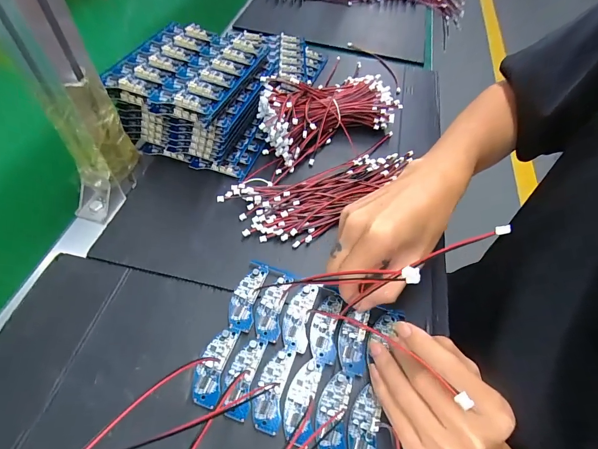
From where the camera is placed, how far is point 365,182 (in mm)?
406

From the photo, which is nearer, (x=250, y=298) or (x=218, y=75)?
(x=250, y=298)

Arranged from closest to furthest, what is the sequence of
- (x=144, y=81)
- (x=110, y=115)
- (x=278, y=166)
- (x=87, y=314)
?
(x=87, y=314), (x=110, y=115), (x=144, y=81), (x=278, y=166)

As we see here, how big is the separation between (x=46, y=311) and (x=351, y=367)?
0.921 feet

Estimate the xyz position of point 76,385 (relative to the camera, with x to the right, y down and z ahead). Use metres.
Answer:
(-0.181, 0.131, 0.265)

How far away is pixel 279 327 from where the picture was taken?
29.7cm

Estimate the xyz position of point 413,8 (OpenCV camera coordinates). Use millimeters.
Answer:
(261, -488, 781)

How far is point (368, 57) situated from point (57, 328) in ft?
2.03

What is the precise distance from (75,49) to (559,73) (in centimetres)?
41.1

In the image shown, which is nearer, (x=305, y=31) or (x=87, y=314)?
(x=87, y=314)

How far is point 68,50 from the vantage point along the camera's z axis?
271 millimetres

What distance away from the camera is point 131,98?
365 millimetres

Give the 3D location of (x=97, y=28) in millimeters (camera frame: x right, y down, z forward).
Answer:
(-545, -527, 924)

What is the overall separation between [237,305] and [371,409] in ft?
0.47

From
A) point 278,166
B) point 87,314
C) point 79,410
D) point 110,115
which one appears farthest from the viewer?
point 278,166

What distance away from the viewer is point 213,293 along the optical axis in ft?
1.04

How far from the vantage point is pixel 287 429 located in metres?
0.25

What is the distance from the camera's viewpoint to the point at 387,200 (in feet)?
0.87

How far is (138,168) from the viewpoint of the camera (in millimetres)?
397

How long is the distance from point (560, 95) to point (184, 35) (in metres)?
0.41

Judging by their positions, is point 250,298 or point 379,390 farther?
point 250,298

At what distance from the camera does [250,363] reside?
27.6 cm

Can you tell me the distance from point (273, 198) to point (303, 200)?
0.110ft
